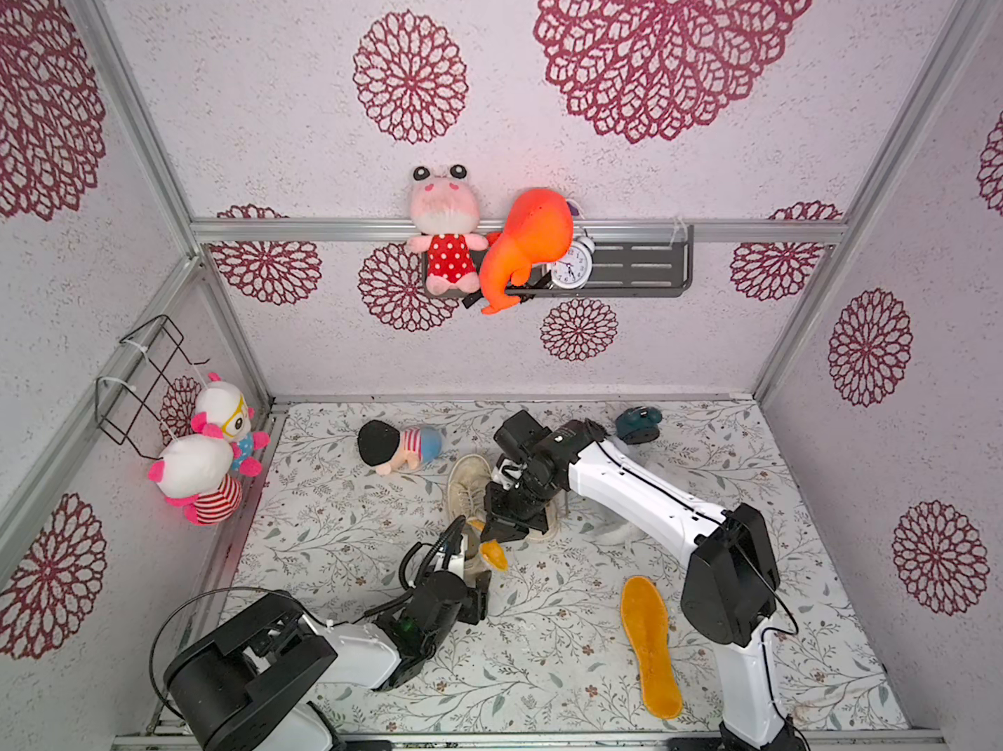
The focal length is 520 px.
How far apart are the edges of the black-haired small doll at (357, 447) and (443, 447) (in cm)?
17.3
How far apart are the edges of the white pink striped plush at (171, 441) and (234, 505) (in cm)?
15.6
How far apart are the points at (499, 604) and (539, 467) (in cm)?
36.2
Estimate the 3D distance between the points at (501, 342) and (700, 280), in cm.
42.9
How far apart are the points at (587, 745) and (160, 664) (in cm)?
60.3
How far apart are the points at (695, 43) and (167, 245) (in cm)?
90.7
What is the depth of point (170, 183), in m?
0.868
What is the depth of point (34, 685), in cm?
64.8
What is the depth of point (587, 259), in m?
0.917
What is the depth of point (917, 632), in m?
0.837
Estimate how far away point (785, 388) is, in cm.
122.3
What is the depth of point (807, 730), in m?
0.798
